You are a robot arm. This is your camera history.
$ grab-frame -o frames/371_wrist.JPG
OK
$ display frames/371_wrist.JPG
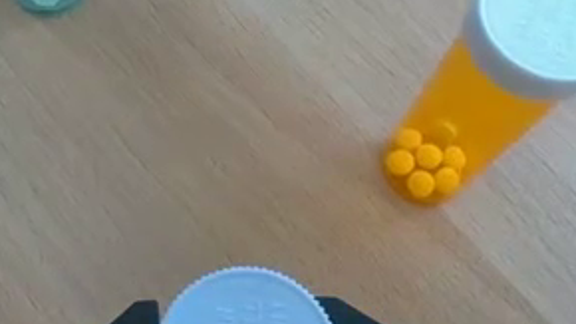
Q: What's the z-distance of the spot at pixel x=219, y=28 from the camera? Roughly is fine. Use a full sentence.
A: The estimated depth of the spot at pixel x=219, y=28 from the camera is 19 centimetres.
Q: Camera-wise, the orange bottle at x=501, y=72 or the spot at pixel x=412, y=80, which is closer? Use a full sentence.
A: Weighing the orange bottle at x=501, y=72 against the spot at pixel x=412, y=80 for camera distance, the nearer is the orange bottle at x=501, y=72.
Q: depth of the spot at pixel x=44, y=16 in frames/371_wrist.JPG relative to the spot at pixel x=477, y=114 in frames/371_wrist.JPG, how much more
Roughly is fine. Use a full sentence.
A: How much farther the spot at pixel x=44, y=16 in frames/371_wrist.JPG is than the spot at pixel x=477, y=114 in frames/371_wrist.JPG from the camera: 4 centimetres.
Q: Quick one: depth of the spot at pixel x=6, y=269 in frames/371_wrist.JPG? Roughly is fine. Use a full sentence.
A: From where the picture was taken, the spot at pixel x=6, y=269 in frames/371_wrist.JPG is about 15 centimetres away.
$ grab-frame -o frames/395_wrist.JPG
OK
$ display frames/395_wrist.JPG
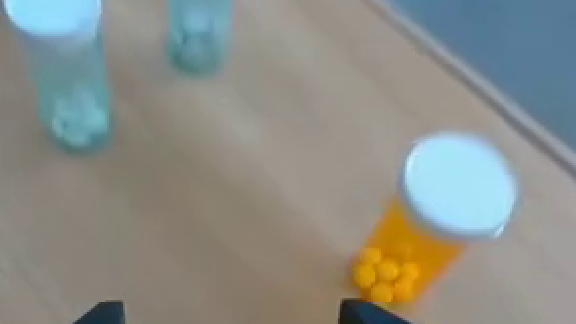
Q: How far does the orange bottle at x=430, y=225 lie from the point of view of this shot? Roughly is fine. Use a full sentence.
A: Measured from the camera, the orange bottle at x=430, y=225 is 16 centimetres away.
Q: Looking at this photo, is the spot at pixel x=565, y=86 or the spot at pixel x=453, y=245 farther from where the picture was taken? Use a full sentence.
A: Depth comparison of the spot at pixel x=565, y=86 and the spot at pixel x=453, y=245: the farther is the spot at pixel x=565, y=86.
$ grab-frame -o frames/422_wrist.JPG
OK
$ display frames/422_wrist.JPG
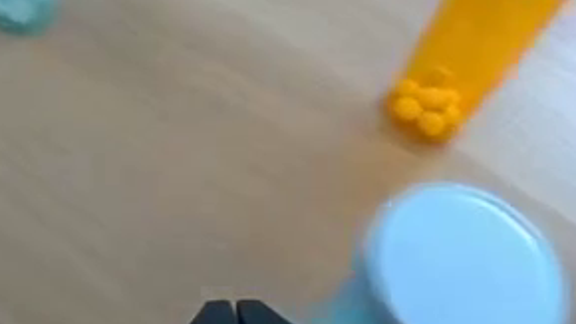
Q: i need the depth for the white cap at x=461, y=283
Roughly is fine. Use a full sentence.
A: From the viewpoint of this photo, the white cap at x=461, y=283 is 9 centimetres away.
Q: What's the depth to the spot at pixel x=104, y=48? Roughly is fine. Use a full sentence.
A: Seen from the camera, the spot at pixel x=104, y=48 lies at a depth of 17 centimetres.
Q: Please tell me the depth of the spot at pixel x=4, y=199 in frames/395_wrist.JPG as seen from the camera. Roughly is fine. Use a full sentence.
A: The camera is separated from the spot at pixel x=4, y=199 in frames/395_wrist.JPG by 20 centimetres.
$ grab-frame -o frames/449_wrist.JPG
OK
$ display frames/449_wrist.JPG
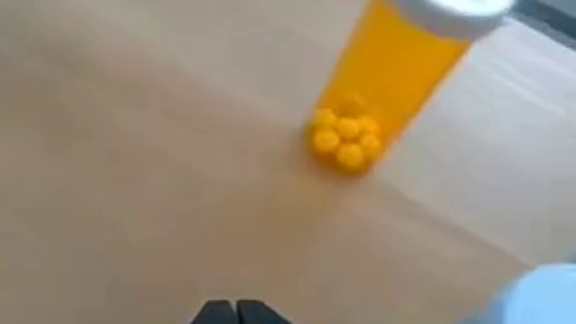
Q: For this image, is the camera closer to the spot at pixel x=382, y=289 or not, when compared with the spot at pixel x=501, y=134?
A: yes
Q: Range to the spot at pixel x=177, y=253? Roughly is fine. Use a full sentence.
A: The distance from the camera to the spot at pixel x=177, y=253 is 15 centimetres.
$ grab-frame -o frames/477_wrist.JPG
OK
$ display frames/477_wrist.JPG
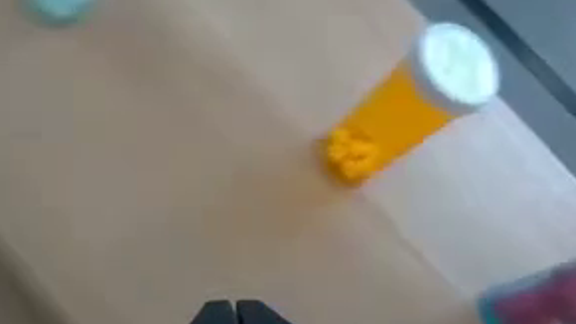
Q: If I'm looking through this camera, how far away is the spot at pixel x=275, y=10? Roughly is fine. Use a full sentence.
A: The distance between the lens and the spot at pixel x=275, y=10 is 26 centimetres.
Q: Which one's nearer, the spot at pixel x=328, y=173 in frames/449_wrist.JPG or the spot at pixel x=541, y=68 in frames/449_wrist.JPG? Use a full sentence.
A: Between the spot at pixel x=328, y=173 in frames/449_wrist.JPG and the spot at pixel x=541, y=68 in frames/449_wrist.JPG, the one more in the foreground is the spot at pixel x=328, y=173 in frames/449_wrist.JPG.
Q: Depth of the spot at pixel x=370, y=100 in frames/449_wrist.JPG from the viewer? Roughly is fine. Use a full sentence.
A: From where the picture was taken, the spot at pixel x=370, y=100 in frames/449_wrist.JPG is about 16 centimetres away.
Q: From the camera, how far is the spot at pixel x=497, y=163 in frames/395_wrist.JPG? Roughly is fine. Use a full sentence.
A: The spot at pixel x=497, y=163 in frames/395_wrist.JPG appears at a camera distance of 16 centimetres.
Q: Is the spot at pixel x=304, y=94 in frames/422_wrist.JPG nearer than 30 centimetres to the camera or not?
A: yes
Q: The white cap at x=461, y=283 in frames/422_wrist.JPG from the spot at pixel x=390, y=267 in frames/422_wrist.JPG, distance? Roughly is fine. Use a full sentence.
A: The actual distance between the white cap at x=461, y=283 in frames/422_wrist.JPG and the spot at pixel x=390, y=267 in frames/422_wrist.JPG is close to 1 centimetre.
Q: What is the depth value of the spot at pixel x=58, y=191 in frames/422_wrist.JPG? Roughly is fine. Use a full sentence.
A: Along the camera's viewing axis, the spot at pixel x=58, y=191 in frames/422_wrist.JPG is 15 centimetres out.
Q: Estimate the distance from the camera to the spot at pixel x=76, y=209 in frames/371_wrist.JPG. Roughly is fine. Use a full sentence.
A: The z-distance from the camera to the spot at pixel x=76, y=209 in frames/371_wrist.JPG is 16 centimetres.
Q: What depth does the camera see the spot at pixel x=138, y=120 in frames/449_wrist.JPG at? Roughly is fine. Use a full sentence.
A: The spot at pixel x=138, y=120 in frames/449_wrist.JPG sits 17 centimetres from the camera.
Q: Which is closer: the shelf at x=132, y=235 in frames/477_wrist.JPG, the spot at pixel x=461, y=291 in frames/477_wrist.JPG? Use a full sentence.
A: Looking at the shelf at x=132, y=235 in frames/477_wrist.JPG and the spot at pixel x=461, y=291 in frames/477_wrist.JPG, the camera sits closer to the shelf at x=132, y=235 in frames/477_wrist.JPG.
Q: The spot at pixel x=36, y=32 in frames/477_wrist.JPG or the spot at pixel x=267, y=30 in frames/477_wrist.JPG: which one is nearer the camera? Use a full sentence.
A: Of the spot at pixel x=267, y=30 in frames/477_wrist.JPG and the spot at pixel x=36, y=32 in frames/477_wrist.JPG, the one nearer the lens is the spot at pixel x=36, y=32 in frames/477_wrist.JPG.
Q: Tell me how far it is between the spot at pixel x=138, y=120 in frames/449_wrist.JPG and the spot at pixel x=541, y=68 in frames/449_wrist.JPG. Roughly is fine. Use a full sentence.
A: The direct distance between the spot at pixel x=138, y=120 in frames/449_wrist.JPG and the spot at pixel x=541, y=68 in frames/449_wrist.JPG works out to 13 centimetres.
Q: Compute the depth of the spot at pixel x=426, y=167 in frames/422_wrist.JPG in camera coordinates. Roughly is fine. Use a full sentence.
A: From where the picture was taken, the spot at pixel x=426, y=167 in frames/422_wrist.JPG is about 18 centimetres away.
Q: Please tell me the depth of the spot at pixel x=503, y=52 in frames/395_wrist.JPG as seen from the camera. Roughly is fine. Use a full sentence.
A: The spot at pixel x=503, y=52 in frames/395_wrist.JPG is at a depth of 157 centimetres.
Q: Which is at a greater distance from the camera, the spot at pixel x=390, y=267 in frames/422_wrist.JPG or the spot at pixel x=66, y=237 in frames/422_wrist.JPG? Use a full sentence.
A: Of the two, the spot at pixel x=390, y=267 in frames/422_wrist.JPG and the spot at pixel x=66, y=237 in frames/422_wrist.JPG, the farther is the spot at pixel x=66, y=237 in frames/422_wrist.JPG.
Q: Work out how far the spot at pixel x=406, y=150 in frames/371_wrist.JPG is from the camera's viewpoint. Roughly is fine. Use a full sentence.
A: The camera sees the spot at pixel x=406, y=150 in frames/371_wrist.JPG at a depth of 17 centimetres.
